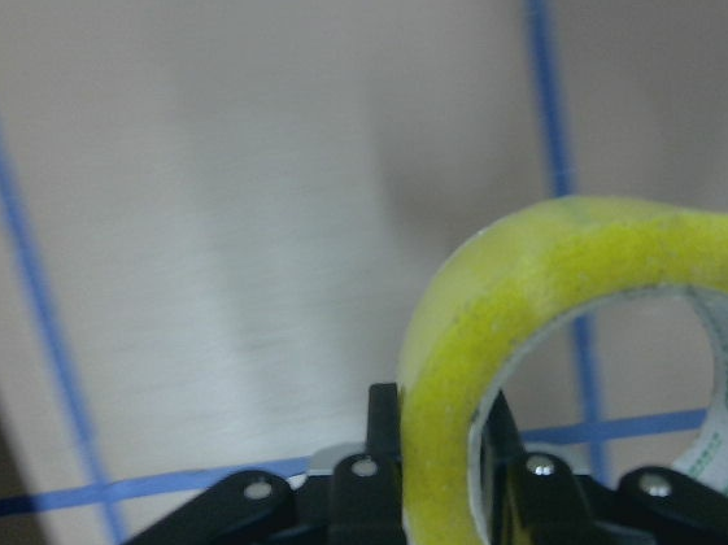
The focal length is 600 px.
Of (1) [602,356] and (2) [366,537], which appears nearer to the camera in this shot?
(2) [366,537]

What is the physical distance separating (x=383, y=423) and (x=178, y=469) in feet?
0.586

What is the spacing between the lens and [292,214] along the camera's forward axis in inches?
10.20

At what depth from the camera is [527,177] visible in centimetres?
25.1

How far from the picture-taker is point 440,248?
257 mm

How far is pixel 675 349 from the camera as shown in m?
0.258

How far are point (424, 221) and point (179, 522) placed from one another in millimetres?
177

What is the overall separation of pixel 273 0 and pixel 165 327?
0.477 ft

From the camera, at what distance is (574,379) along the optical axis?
0.862 ft

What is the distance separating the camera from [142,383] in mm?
274

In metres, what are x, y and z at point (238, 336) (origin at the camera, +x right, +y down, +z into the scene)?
(-0.056, 0.028, 0.268)

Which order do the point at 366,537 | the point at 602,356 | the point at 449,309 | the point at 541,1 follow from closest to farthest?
the point at 366,537 → the point at 449,309 → the point at 541,1 → the point at 602,356

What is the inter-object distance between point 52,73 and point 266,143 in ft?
0.301

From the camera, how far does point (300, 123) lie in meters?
0.253

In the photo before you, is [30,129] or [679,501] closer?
[679,501]

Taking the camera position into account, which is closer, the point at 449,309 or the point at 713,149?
the point at 449,309

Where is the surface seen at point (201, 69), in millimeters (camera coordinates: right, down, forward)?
(-66, -83, 250)

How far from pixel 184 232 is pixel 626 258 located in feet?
0.633

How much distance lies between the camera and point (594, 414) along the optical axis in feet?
0.867

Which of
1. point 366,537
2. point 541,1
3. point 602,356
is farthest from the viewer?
point 602,356

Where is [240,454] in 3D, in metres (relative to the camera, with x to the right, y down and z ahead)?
(-0.056, 0.083, 0.275)

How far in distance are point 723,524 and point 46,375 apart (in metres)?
0.271

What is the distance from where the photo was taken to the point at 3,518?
0.940ft
